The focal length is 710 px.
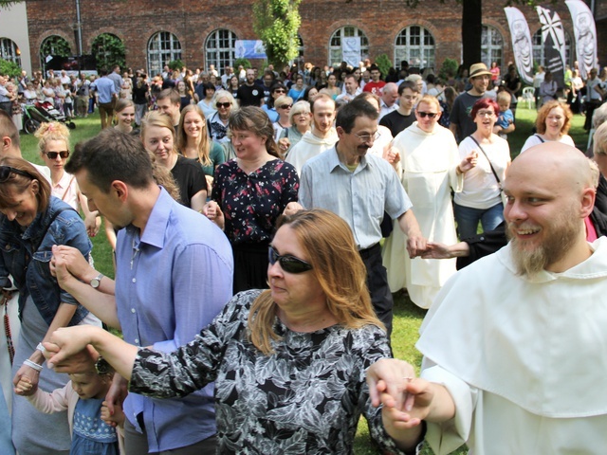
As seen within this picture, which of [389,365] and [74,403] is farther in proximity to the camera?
[74,403]

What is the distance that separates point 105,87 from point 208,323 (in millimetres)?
20600

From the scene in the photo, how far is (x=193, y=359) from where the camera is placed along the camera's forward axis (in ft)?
8.29

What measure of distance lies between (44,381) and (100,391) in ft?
1.91

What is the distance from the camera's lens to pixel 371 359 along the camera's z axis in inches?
89.9

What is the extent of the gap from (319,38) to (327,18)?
1.15 metres

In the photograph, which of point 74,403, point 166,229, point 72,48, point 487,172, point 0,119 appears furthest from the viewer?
point 72,48

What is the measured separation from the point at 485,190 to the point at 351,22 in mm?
33632

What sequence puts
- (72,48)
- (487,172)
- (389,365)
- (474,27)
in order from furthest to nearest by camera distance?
(72,48)
(474,27)
(487,172)
(389,365)

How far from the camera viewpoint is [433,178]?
22.8ft

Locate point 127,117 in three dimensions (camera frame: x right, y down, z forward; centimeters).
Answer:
(-209, -132, 850)

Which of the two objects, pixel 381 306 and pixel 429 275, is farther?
pixel 429 275

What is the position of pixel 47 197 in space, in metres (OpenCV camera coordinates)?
(-1.30, -0.15, 3.65)

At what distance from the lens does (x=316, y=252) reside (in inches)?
94.3

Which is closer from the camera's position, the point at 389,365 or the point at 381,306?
the point at 389,365

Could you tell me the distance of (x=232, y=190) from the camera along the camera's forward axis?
16.5 ft

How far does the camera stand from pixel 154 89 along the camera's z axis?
83.9ft

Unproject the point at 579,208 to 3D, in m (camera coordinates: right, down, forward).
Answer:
(0.88, -0.06, 2.25)

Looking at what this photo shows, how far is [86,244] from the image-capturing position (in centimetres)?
374

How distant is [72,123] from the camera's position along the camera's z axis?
2400cm

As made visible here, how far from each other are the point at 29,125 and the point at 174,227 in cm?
2243

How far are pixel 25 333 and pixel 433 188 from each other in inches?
172

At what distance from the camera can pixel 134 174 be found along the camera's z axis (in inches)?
111
